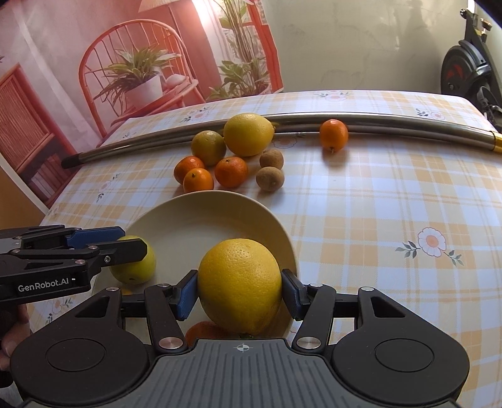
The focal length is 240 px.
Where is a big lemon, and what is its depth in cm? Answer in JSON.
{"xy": [239, 282], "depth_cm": 11.0}
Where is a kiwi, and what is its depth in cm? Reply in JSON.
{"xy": [269, 177], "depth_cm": 23.9}
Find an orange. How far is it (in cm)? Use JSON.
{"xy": [231, 170], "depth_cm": 25.6}
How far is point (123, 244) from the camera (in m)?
0.170
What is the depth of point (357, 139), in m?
0.267
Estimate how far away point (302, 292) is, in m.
0.100
